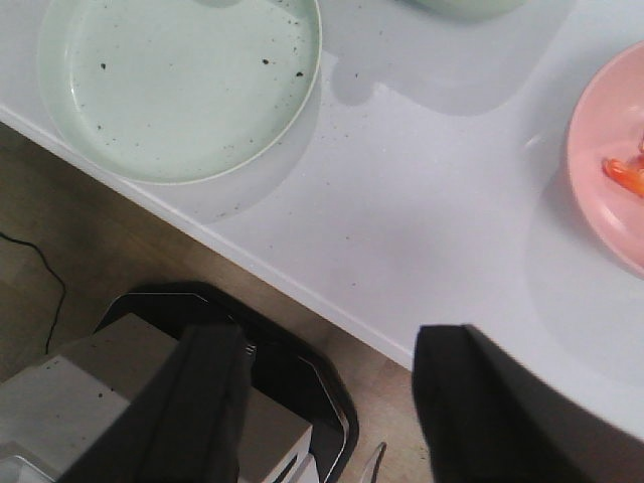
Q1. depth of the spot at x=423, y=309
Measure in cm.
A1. 30.4 cm

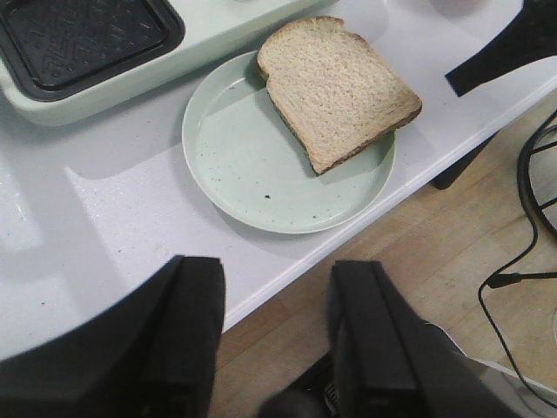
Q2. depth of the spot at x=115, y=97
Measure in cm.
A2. 34.3 cm

